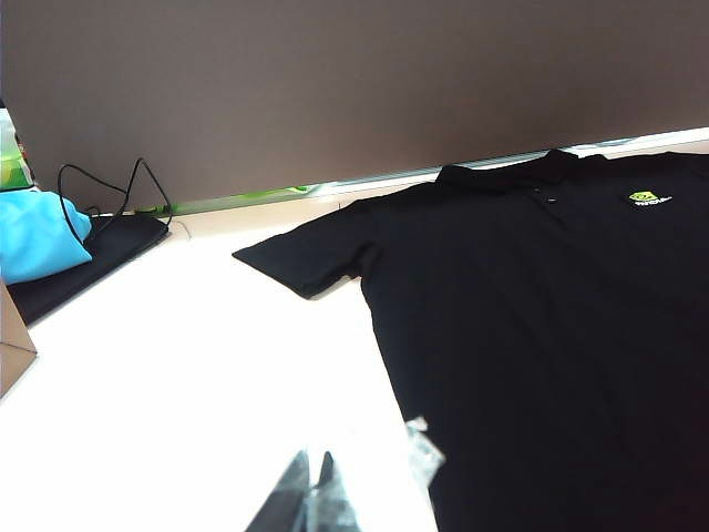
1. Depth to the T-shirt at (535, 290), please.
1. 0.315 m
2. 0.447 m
2
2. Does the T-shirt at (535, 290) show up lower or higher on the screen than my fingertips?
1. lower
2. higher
2
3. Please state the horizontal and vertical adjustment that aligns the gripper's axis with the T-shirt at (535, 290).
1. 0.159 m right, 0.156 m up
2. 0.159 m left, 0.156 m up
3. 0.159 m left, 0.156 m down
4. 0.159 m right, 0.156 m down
4
